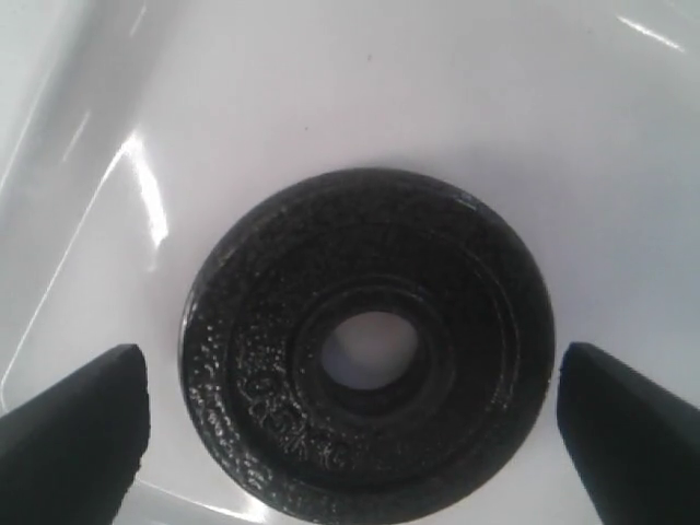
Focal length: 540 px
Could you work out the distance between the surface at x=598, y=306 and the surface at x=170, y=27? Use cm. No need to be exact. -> Around 13 centimetres.
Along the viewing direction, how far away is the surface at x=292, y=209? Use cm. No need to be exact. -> Around 12 centimetres.
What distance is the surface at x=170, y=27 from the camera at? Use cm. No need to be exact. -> Around 13 centimetres.
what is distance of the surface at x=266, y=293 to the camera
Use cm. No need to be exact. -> Around 13 centimetres.
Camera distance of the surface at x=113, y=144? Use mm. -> Around 134 millimetres.
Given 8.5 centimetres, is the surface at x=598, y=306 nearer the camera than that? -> No.
